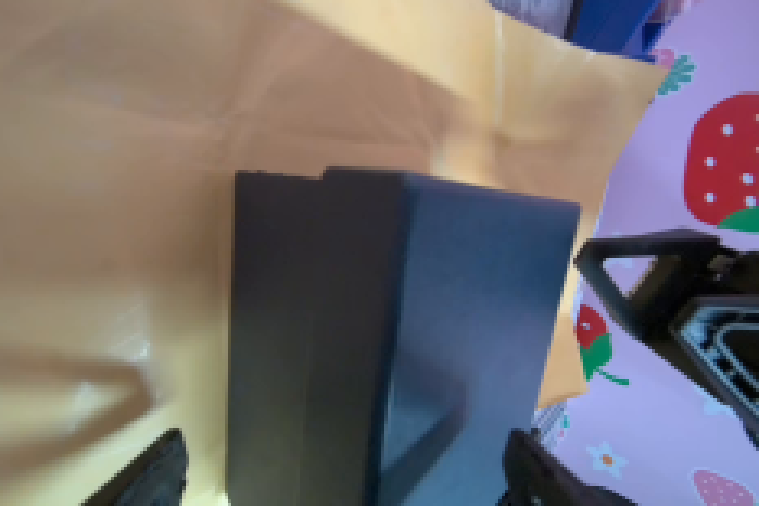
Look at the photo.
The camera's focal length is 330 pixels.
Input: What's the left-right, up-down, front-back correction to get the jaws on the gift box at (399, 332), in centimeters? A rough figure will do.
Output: 1 cm to the right, 5 cm up and 1 cm back.
